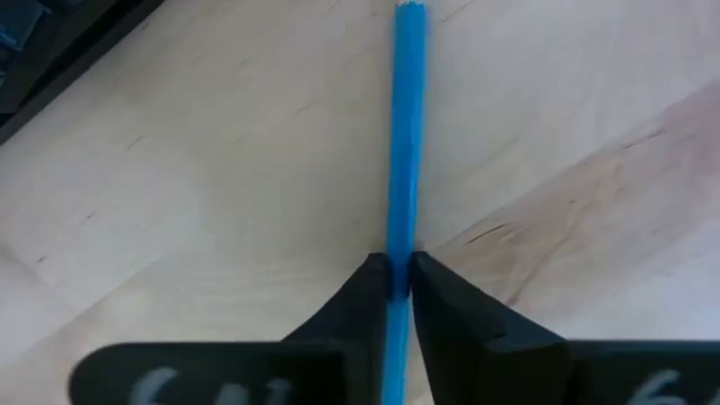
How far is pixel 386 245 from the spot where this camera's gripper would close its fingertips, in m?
0.022

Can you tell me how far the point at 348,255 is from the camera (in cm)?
9.1

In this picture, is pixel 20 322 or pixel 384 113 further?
pixel 20 322

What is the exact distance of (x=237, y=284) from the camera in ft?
0.304

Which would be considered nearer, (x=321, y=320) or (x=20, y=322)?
(x=321, y=320)

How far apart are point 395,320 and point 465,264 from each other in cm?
2.3

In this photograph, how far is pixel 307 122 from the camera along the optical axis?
0.078m

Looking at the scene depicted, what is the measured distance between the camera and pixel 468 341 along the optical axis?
62 millimetres

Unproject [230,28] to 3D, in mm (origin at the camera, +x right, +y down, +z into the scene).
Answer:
(-28, -37, 75)

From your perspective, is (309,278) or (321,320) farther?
(309,278)

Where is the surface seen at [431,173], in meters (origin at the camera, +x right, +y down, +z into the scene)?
(0.015, -0.007, 0.084)

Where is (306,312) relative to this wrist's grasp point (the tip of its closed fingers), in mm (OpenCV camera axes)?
(-25, 9, -13)

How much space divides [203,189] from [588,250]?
0.094 metres

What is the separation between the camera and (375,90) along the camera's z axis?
7.7cm

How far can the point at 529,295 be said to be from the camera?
0.310 ft

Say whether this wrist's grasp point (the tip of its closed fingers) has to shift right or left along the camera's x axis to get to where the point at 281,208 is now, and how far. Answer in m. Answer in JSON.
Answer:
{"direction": "left", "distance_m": 0.029}

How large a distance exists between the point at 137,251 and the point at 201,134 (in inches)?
1.42

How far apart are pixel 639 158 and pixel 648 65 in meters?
0.020

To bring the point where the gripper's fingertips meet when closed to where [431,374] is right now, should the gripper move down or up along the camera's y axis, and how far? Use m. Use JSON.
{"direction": "down", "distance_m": 0.021}

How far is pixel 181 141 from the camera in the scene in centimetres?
8.1

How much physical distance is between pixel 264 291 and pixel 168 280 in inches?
0.97

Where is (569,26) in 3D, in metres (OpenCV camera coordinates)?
(0.042, -0.037, 0.074)

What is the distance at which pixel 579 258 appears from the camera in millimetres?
91

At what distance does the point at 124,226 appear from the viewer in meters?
0.089

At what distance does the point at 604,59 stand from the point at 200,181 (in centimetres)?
9.2
